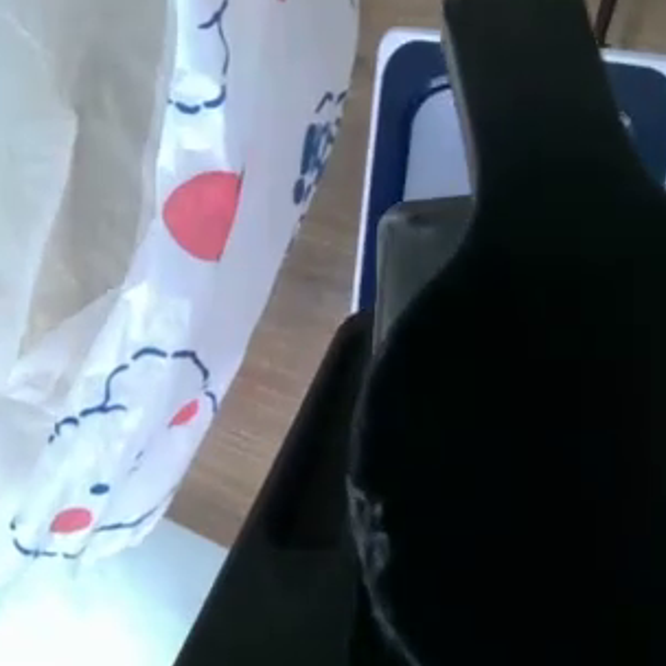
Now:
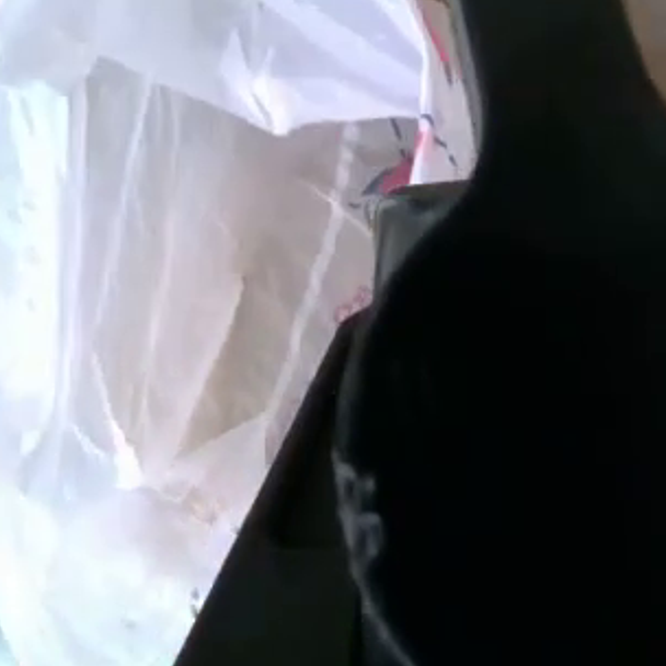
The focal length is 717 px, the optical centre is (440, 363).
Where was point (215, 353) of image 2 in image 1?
[55, 209]
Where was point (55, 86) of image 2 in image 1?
out of view
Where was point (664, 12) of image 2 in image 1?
out of view
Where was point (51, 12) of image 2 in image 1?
out of view
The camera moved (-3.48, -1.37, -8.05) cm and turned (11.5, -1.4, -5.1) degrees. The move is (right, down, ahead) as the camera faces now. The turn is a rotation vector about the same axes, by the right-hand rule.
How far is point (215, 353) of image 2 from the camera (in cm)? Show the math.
In image 1: (55, 209)
Lens distortion: small
Without the rotation = (55, 209) rotated by (-11.5, 1.4, 5.1) degrees = (95, 325)
Parallax in x = 95 - 215 = -120 px
Pixels from centre = 95 - 440 = -345 px
Depth = (focal length * move right - pixels from centre * move ahead) / parallax = (717 * (-3.48) - (-345) * (-8.05)) / (-120) = (-2495.16 - 2777.25) / (-120) = -5272.41 / (-120) = 43.9 cm
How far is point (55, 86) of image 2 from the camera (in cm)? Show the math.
In image 1: out of view, so can't triangulate
Estimated depth ~ 26.9 cm
